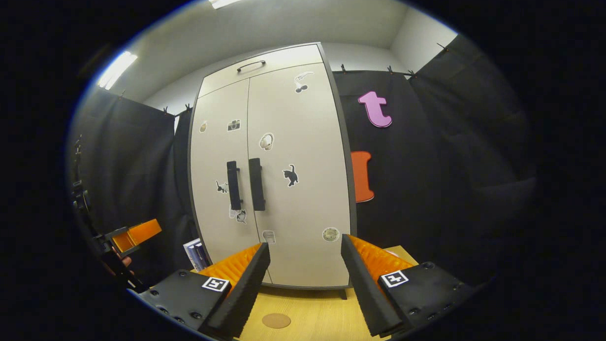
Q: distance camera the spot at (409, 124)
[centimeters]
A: ~79.2 centimeters
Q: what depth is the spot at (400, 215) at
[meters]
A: ~0.800 meters
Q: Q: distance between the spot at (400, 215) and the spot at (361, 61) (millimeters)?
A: ~1624 millimeters
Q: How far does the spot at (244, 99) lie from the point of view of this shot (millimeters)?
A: ~450 millimeters
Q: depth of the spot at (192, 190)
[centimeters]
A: ~47.3 centimeters
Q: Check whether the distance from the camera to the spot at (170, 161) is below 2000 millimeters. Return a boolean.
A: true
